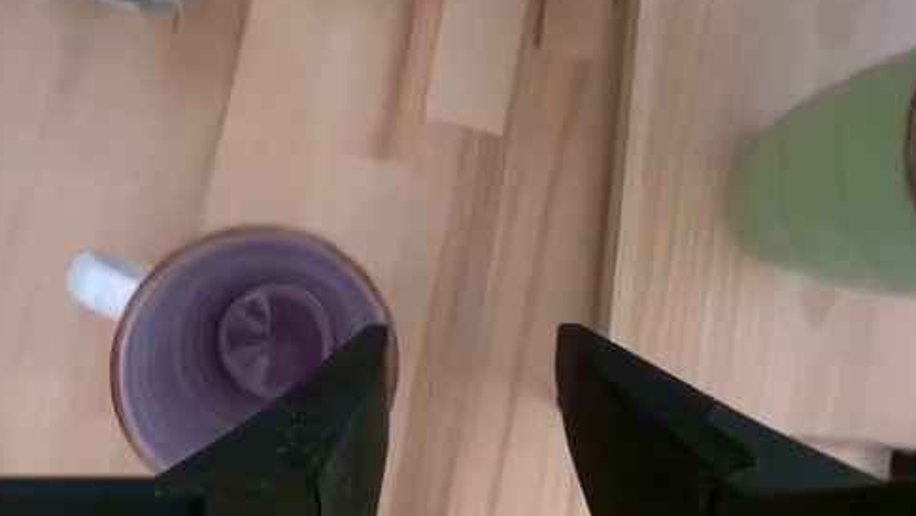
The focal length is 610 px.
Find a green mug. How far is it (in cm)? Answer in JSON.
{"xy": [877, 199], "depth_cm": 19.3}
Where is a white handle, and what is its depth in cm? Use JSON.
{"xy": [106, 276], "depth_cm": 19.6}
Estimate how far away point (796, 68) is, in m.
0.29
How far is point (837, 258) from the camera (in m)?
0.23
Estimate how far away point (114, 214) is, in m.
0.28
